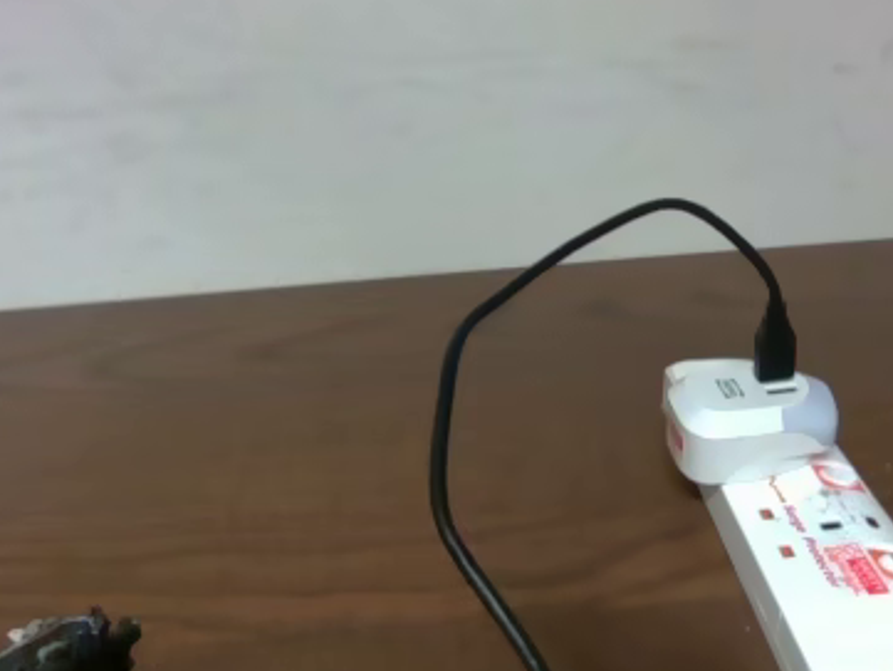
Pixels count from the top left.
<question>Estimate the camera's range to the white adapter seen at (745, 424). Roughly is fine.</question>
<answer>It's 34 cm away.</answer>
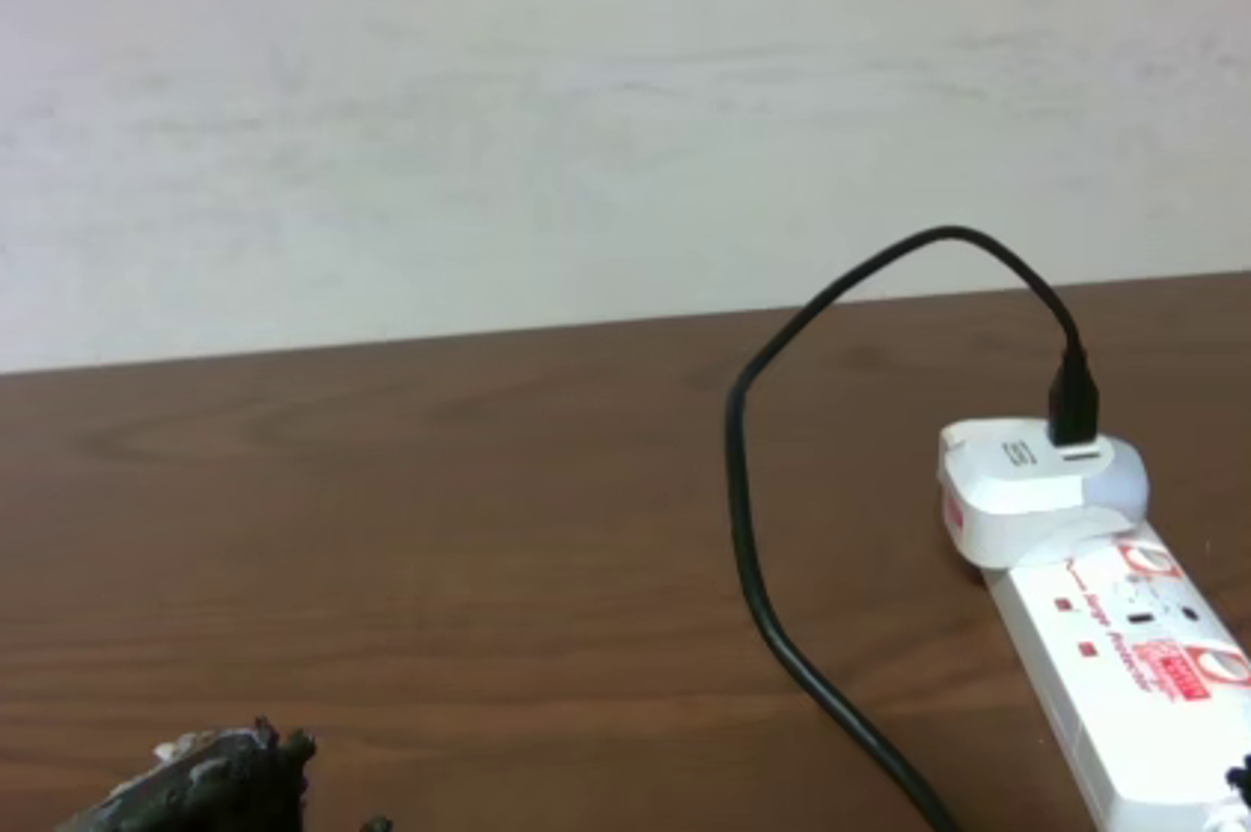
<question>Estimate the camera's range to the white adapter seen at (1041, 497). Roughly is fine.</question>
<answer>It's 34 cm away.</answer>
